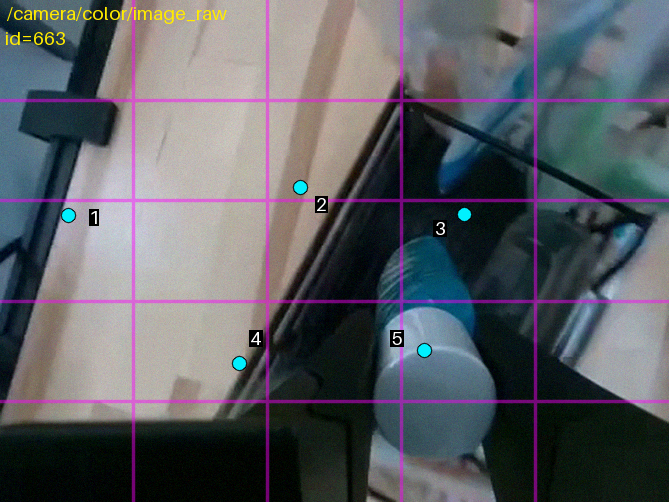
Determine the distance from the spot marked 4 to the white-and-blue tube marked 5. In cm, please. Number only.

17.7

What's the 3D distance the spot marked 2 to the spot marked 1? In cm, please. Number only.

14.0

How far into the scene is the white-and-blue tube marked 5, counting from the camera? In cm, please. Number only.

7.6

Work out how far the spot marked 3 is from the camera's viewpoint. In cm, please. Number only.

20.4

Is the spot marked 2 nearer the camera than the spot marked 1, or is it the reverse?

spot marked 2

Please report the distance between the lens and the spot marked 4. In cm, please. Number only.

23.6

